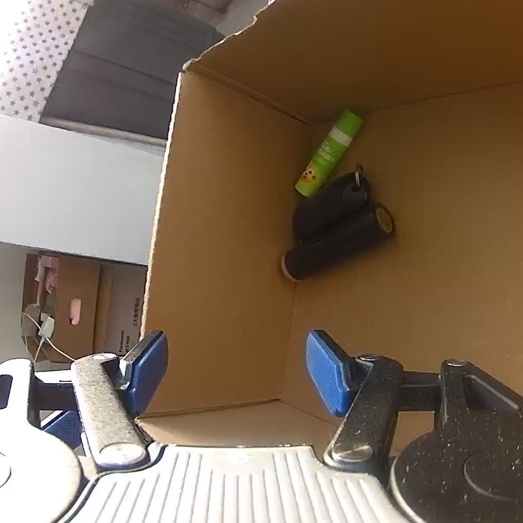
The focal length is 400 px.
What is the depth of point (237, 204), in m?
0.237
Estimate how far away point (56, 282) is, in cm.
95.2
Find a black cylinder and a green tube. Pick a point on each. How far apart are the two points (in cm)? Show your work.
Black cylinder: at (339, 244), depth ≈ 22.6 cm
Green tube: at (328, 154), depth ≈ 24.2 cm
Gap in the image plane ≈ 5.7 cm
Depth gap = 24.2 − 22.6 = 1.6 cm
Total distance = √(gap in the image plane² + depth gap²) = √(5.7² + 1.6²) = 5.9 cm
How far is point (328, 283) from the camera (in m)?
0.246
